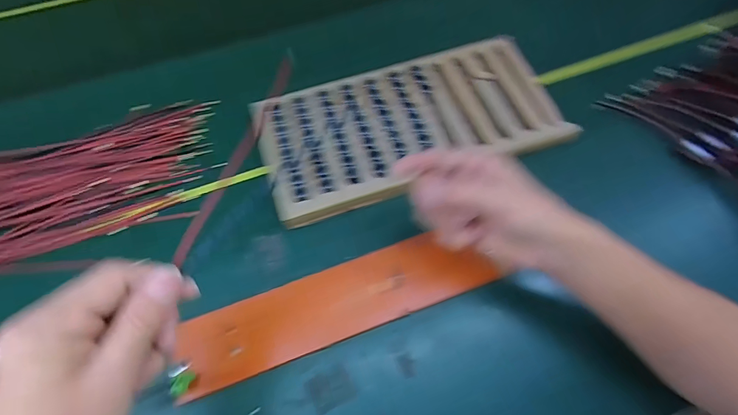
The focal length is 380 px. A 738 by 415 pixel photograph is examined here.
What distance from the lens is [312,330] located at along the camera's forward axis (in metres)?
0.38

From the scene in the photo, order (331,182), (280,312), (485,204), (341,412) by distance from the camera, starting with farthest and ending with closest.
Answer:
(331,182) → (280,312) → (341,412) → (485,204)

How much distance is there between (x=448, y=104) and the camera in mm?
472

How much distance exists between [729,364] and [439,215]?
25.2 centimetres

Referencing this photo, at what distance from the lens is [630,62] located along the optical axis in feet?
1.77

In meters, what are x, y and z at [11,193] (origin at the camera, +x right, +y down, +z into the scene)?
(-0.407, -0.016, 0.429)

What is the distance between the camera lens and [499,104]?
47.7 cm

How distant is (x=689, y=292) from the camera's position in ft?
0.98

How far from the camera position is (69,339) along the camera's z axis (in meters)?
0.19

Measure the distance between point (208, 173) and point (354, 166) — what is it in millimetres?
187

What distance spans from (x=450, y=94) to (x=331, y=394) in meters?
0.37

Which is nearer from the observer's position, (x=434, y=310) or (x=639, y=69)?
(x=434, y=310)

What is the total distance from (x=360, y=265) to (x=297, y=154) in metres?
0.15

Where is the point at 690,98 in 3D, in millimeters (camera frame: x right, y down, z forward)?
(393, -133, 460)

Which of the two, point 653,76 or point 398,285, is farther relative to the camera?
point 653,76

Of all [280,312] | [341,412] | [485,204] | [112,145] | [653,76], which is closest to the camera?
[485,204]

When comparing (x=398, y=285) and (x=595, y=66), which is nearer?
(x=398, y=285)

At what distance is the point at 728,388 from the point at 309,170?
416 mm

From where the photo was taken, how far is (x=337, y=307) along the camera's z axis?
386mm

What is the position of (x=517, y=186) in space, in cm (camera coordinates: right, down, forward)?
(11.6, -1.6, 29.5)

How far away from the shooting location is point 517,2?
0.99 meters

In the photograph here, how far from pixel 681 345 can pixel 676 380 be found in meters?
0.03

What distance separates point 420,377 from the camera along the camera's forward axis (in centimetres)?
35.7
